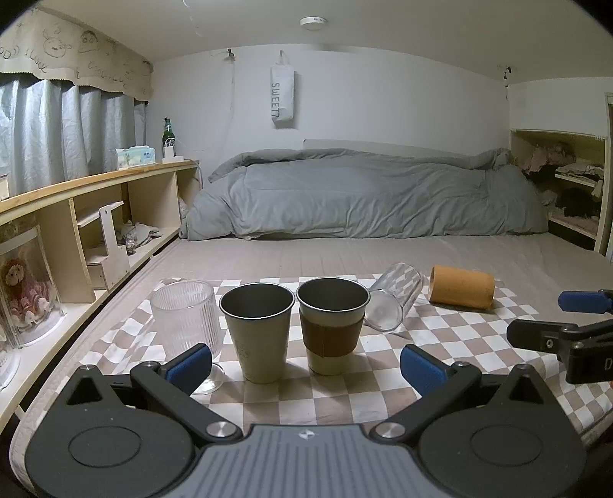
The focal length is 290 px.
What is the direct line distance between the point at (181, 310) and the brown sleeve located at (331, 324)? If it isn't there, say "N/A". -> 6 inches
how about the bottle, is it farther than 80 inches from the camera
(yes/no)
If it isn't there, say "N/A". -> no
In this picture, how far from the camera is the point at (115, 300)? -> 24 inches
